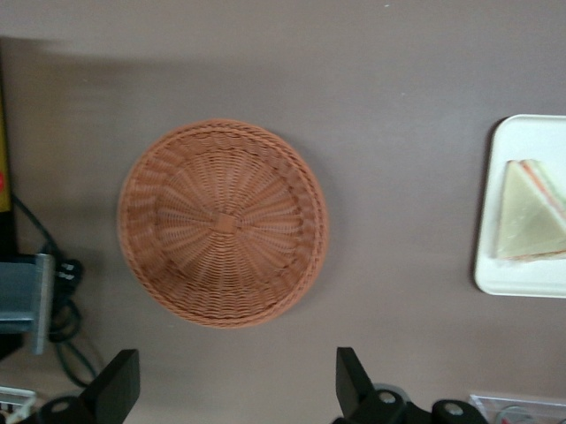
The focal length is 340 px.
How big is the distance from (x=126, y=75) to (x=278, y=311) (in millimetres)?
408

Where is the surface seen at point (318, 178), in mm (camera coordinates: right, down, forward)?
(49, -56, 509)

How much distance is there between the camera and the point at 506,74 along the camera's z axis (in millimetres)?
477

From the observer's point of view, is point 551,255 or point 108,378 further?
point 551,255

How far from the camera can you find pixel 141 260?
488 mm

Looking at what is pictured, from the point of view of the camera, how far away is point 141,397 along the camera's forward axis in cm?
57.4

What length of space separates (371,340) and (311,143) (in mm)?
322

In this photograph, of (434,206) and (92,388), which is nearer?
(92,388)

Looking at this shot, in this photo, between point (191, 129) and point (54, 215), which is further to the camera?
point (54, 215)

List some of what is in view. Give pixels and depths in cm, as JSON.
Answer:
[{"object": "basket", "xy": [223, 223], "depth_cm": 51.1}]

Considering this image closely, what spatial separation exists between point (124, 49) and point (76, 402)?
52.0cm

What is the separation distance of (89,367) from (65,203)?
0.275 m

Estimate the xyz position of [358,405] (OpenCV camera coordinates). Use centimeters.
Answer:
(2.3, 6.0, 10.9)

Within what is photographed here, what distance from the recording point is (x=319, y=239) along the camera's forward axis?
469 millimetres

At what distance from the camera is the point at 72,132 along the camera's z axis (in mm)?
514

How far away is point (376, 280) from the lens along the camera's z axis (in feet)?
1.731

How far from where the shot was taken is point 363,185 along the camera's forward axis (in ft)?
1.665

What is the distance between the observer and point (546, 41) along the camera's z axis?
1.539ft
